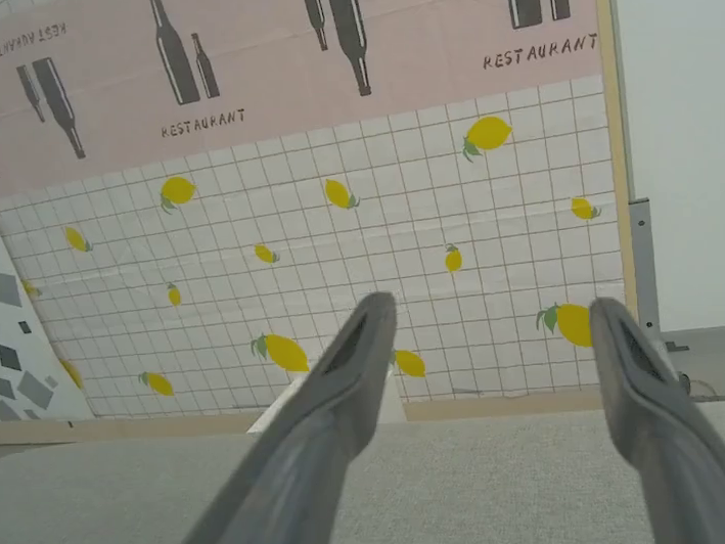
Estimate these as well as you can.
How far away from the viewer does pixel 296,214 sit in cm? Around 96.5 cm.
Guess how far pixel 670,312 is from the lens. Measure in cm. Around 93.6 cm.
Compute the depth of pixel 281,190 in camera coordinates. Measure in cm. Around 95.9 cm.
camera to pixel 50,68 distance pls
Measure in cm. Around 104.9 cm.
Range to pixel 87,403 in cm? Around 137.4 cm.
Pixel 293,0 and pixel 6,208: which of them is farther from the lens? Pixel 6,208.
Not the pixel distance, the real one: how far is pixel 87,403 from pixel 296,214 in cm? Around 79.3 cm.
